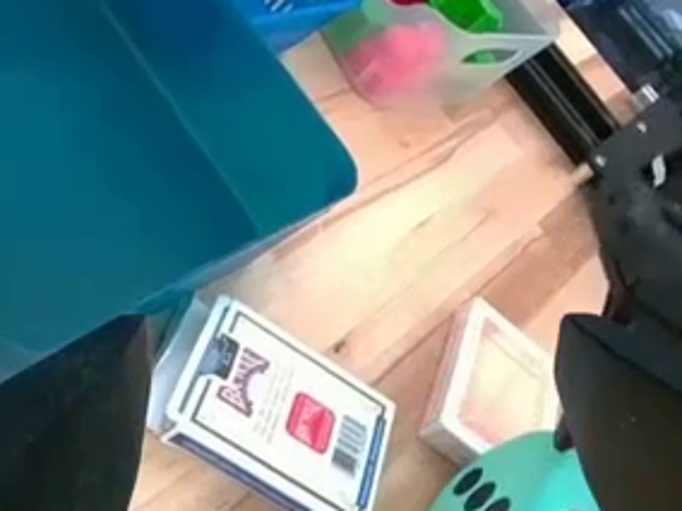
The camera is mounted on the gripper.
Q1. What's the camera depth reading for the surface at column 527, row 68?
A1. The surface at column 527, row 68 is at a depth of 24.4 in.

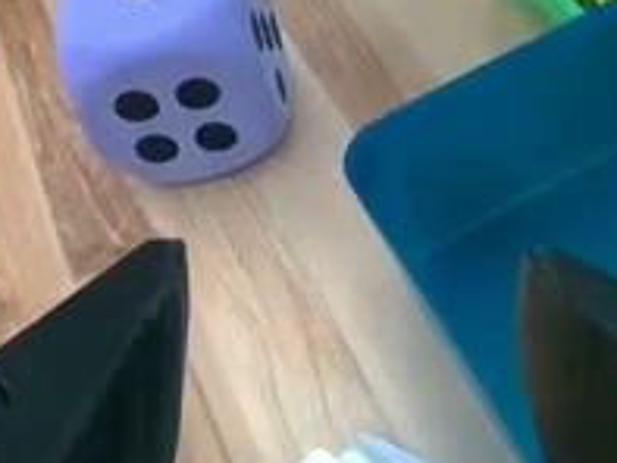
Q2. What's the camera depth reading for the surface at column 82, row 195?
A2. The surface at column 82, row 195 is at a depth of 17.6 in.

